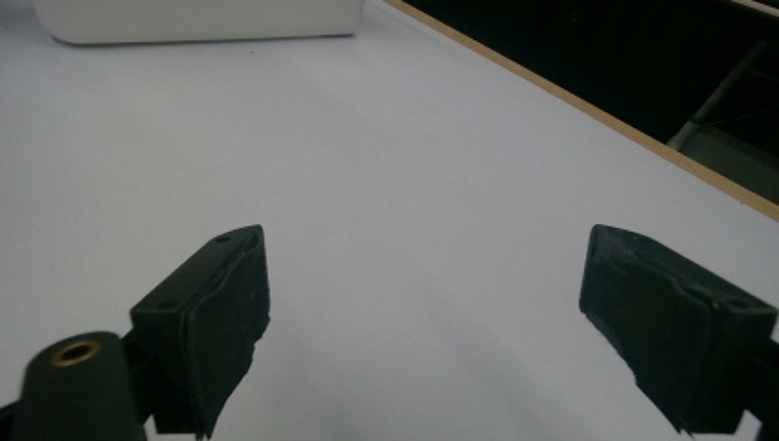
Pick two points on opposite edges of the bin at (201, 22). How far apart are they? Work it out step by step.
Actual span ≈ 25.5 cm
Edges: (41, 22), (359, 22)
Span in the image = 359 − 41 = 318 px
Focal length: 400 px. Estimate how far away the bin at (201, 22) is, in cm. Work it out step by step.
Distance from the camera = focal length × actual span / span in the image = 400 × 25.5 / 318 = 32.1 cm
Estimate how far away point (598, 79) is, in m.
1.70
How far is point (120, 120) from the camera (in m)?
0.23
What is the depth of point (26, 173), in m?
0.19
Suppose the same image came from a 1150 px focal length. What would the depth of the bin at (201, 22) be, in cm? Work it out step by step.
Distance from the camera = focal length × actual span / span in the image = 1150 × 25.5 / 318 = 92.2 cm
